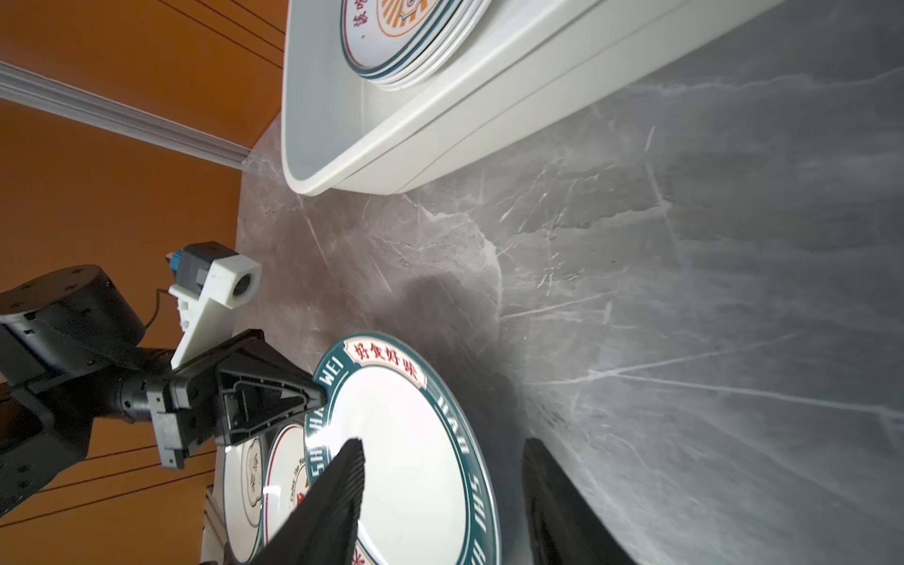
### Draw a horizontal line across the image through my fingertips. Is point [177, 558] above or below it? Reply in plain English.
In the image, point [177, 558] is below the fingertips.

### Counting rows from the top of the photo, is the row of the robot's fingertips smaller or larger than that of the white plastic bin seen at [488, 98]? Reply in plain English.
The row number is larger for the robot's fingertips.

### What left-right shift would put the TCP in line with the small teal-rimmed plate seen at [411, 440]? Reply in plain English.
About 1.9cm to the left.

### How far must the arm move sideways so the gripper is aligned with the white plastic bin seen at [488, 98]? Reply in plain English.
From here, 2.3cm to the right.

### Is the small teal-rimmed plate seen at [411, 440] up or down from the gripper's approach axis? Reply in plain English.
In the gripper's frame, the vertical direction toward the small teal-rimmed plate seen at [411, 440] is down.

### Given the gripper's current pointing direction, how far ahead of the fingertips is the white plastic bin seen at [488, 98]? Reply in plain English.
The white plastic bin seen at [488, 98] is 9.7cm ahead.

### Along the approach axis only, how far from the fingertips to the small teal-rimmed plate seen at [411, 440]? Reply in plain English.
Roughly 8.4cm.

